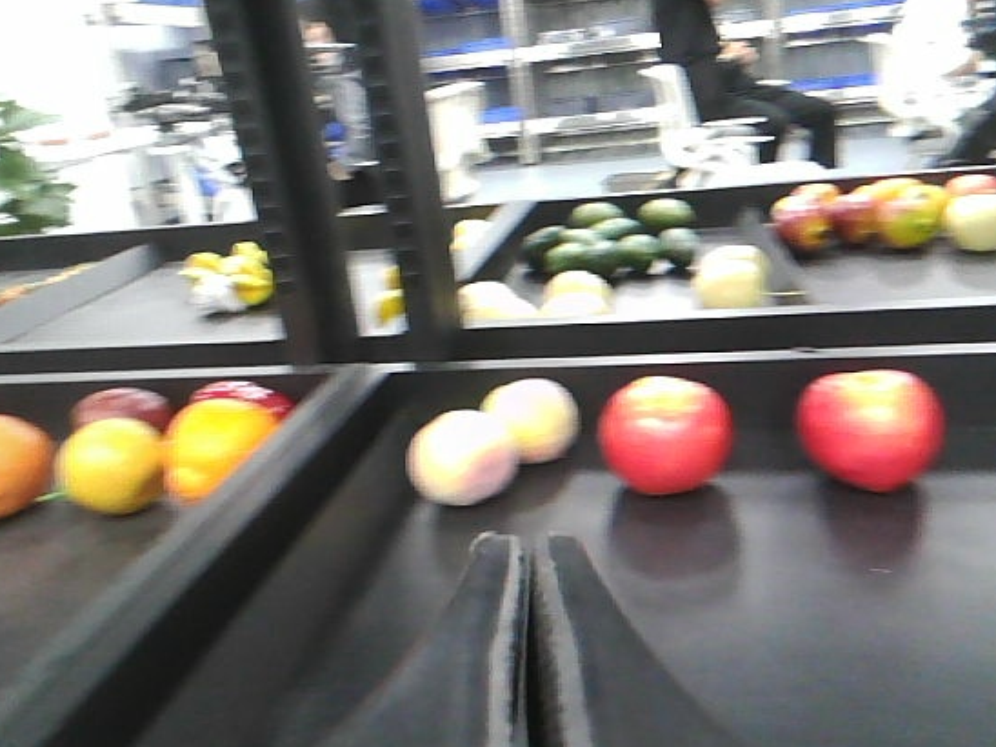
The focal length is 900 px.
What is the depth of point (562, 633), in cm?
8.9
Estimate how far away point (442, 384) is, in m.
0.848
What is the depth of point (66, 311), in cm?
148.4
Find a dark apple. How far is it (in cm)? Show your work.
Pixel: (869, 424)
Edge pixels: (870, 369), (870, 489)
Size in pixels = 489 - 369 = 120 px
Real size: about 9.1 cm
Distance from the camera = focal length * real size / size in pixels = 900 * 9.1 / 120 = 68.2 cm
